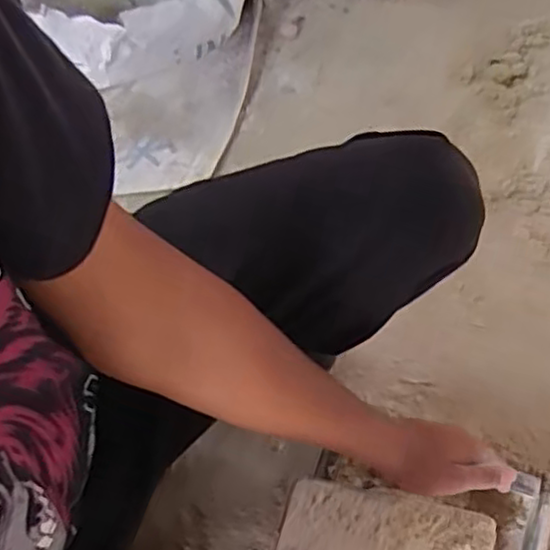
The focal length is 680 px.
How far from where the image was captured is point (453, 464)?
21.48 inches

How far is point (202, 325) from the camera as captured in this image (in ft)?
1.329

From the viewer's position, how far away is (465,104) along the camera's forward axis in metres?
0.902

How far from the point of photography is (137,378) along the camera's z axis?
0.414 m

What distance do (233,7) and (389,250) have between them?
557 mm

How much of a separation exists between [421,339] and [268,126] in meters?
0.345

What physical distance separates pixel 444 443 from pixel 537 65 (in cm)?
58.0

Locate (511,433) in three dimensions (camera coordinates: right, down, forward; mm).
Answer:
(282, 189, 766)

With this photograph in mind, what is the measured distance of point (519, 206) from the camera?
84.8cm

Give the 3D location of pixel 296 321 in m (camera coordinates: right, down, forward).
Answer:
(0.019, 0.036, 0.510)

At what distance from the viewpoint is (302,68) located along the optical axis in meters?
0.951

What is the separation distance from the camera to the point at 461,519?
58.7 cm

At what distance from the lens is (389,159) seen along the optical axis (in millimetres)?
485

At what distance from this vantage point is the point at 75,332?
36.4 centimetres

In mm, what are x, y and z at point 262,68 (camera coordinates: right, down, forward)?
(-9, -274, 958)
